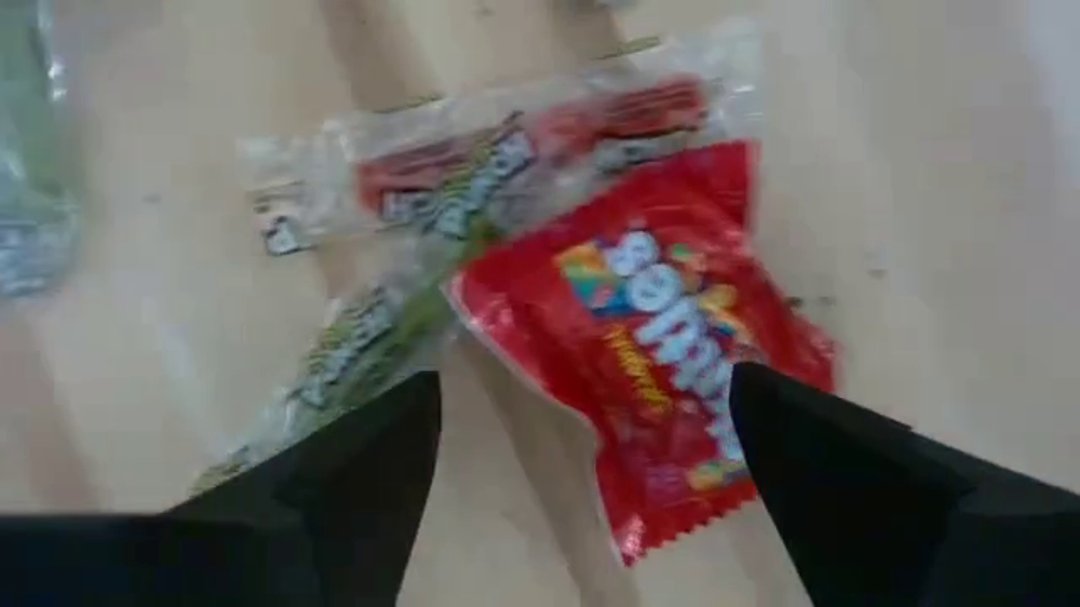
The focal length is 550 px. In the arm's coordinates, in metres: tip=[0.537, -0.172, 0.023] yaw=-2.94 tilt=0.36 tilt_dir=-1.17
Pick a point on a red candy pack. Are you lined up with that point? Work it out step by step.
Red candy pack: pixel (650, 339)
Spot straight below the gripper: (590, 398)
Offset right in the image ≈ 0.012 m
Offset up in the image ≈ 0.012 m
Image right, in the arm's axes = (cos(yaw), sin(yaw)) = (cos(-2.94), sin(-2.94)) = (-0.980, -0.200)
Image up, in the arm's axes = (-sin(yaw), cos(yaw)) = (0.200, -0.980)
Move = offset right × image right + offset up × image up = 0.012 × (-0.980, -0.200) + 0.012 × (0.200, -0.980) = (-0.009, -0.014) m
Target = tip + move = (0.537, -0.172) + (-0.009, -0.014) = (0.528, -0.186) m
Length of the move = √((-0.009)² + (-0.014)²) = 0.017 m
Lined up (within 0.02 m)? 0.017 < 0.02, so yes
